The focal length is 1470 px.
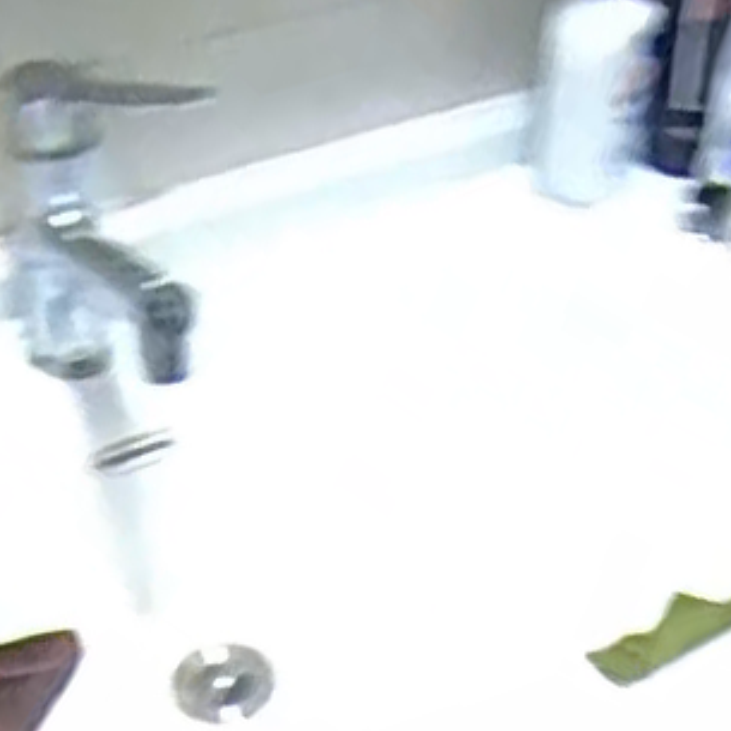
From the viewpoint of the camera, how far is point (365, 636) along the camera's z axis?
0.928 metres

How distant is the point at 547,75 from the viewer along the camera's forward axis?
1026 mm

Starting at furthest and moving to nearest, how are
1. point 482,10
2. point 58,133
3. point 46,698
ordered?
point 482,10
point 46,698
point 58,133

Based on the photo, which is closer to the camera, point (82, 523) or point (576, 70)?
point (82, 523)

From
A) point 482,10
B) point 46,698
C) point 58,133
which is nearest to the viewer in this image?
point 58,133

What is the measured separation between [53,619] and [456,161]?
0.437 meters

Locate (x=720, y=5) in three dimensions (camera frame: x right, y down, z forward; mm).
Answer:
(235, -238, 977)

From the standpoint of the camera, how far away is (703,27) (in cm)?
99.0

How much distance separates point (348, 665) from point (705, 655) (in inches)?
9.48

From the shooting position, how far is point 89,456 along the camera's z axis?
2.917 ft

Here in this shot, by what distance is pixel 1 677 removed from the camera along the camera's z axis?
2.863 feet

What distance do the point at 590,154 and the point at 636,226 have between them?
0.198ft

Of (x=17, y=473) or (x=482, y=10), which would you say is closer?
(x=17, y=473)

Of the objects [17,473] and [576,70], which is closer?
[17,473]

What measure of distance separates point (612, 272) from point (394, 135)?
18.6cm

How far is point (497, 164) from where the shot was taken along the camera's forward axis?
108.0 cm

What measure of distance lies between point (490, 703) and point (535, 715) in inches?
1.19

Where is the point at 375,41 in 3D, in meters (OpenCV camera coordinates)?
(0.009, -0.221, 1.042)

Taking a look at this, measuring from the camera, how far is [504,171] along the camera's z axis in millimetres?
1081

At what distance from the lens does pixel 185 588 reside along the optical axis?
3.047ft

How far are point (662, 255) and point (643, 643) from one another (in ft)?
0.994

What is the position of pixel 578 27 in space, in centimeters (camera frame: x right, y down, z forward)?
(14.3, -22.4, 99.2)

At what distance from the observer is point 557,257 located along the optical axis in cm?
109.4
